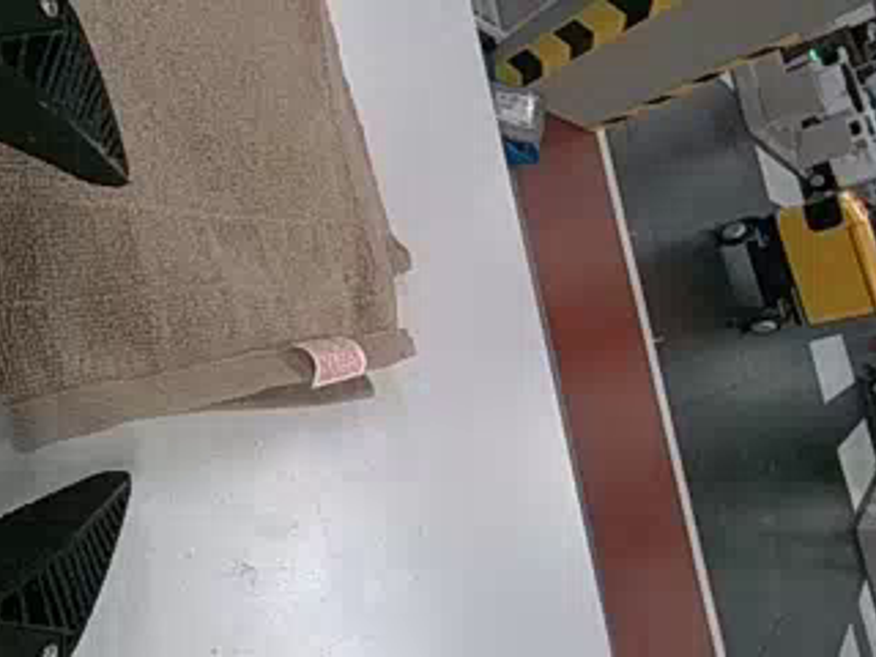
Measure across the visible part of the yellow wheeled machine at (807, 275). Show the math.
Actual size ≈ 68.2 cm
Opposite edges: (790, 209), (819, 320)
Apparent size = √((819 − 790)² + (320 − 209)²) = 115 px
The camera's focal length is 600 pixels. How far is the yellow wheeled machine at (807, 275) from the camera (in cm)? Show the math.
Depth = focal length × actual size / apparent size = 600 × 68.2 / 115 = 355.8 cm
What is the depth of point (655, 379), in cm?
259.4
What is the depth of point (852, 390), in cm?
613.6
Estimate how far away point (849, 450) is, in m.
5.372
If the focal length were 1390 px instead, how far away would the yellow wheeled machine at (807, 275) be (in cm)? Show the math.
Depth = focal length × actual size / apparent size = 1390 × 68.2 / 115 = 824.3 cm
